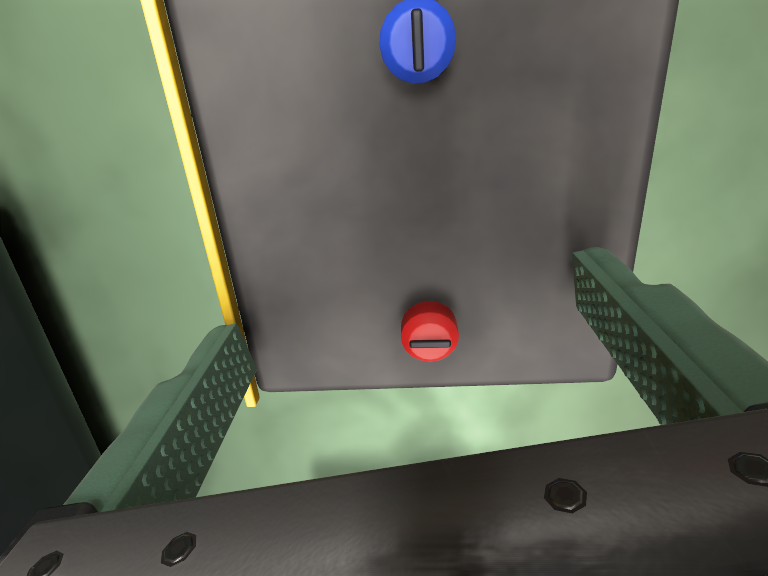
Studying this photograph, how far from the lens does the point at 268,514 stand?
0.205ft

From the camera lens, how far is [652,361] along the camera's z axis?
97 mm

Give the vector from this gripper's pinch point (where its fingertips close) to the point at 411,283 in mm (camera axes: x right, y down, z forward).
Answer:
(3, -10, 5)

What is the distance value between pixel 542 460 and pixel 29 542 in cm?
7.6

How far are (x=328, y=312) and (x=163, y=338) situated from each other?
0.272 feet

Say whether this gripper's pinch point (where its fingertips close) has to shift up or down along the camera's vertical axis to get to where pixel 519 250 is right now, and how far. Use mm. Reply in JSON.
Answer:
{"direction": "up", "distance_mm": 21}

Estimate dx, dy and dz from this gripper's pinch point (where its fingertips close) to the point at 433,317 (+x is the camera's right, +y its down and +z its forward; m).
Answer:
(0.010, 0.001, 0.000)

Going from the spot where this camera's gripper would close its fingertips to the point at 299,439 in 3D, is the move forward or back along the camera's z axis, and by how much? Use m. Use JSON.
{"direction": "forward", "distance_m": 0.066}

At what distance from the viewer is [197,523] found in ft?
0.211

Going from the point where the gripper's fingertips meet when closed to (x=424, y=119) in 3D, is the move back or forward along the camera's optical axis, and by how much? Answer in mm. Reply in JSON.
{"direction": "back", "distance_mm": 18}

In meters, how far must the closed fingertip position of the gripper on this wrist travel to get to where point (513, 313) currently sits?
0.040

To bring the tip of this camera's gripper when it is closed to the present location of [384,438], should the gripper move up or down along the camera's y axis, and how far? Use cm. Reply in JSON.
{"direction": "down", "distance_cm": 6.2}

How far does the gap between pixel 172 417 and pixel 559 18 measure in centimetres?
14.4

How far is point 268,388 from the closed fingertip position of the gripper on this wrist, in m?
0.067

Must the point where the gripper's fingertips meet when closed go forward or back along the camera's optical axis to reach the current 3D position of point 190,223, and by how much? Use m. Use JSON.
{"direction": "forward", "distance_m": 0.021}

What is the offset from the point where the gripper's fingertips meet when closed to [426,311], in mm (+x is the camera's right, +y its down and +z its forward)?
(8, -1, 2)

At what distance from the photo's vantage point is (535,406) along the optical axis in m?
0.203

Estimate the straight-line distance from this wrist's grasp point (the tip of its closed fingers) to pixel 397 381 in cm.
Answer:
3.6

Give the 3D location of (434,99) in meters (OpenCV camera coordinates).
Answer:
(0.015, -0.054, 0.132)

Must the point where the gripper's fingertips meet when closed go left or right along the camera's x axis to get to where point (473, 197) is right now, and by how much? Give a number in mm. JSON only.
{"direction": "right", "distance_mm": 22}
